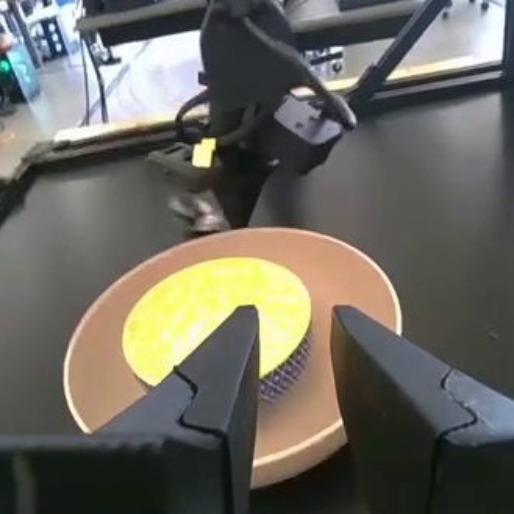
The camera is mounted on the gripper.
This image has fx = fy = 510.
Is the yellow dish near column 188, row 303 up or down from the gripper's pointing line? down
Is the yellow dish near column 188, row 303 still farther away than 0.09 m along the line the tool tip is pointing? yes
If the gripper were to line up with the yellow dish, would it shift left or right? left
